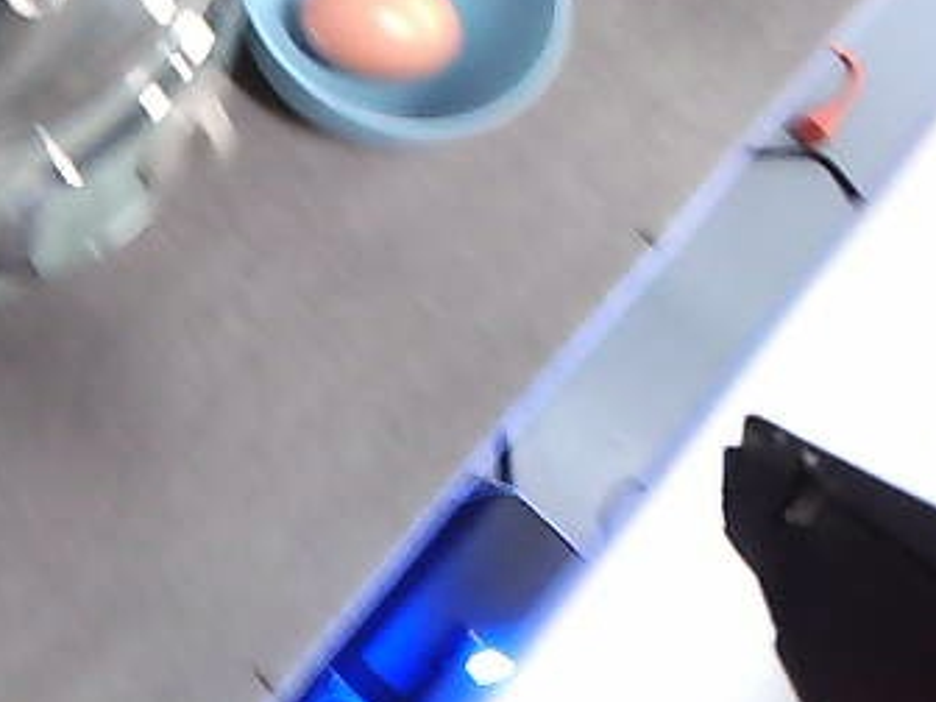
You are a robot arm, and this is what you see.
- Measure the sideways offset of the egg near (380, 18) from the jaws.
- I'd say 2.3 centimeters right.
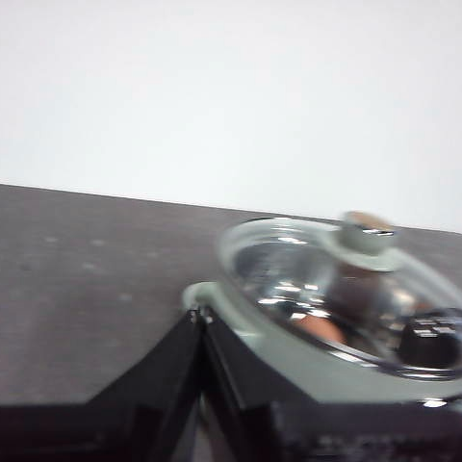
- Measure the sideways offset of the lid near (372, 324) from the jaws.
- I'd say 17.1 centimeters right.
